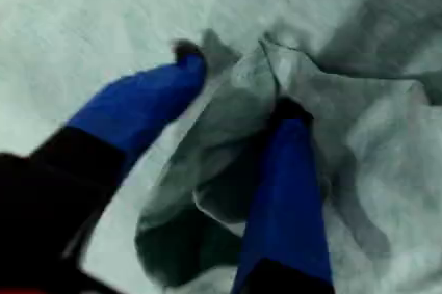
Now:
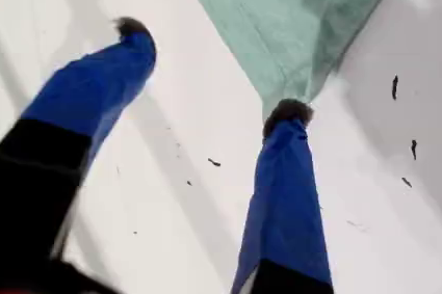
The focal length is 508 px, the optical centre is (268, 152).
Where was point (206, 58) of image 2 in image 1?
out of view
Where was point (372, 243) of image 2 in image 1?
out of view
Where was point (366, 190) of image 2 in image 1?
out of view
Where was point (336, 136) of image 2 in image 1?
out of view
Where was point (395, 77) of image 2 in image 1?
out of view
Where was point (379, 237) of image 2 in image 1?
out of view
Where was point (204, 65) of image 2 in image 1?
out of view
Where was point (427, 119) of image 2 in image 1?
out of view
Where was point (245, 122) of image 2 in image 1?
out of view
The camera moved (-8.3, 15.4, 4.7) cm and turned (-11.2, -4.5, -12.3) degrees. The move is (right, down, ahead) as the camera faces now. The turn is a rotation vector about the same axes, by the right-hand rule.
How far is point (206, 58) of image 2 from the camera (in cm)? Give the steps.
Same point in image 1: out of view, so can't triangulate
Depth by eye ≈ 30.0 cm
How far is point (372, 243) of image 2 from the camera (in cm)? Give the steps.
Same point in image 1: out of view, so can't triangulate
Depth by eye ≈ 24.8 cm
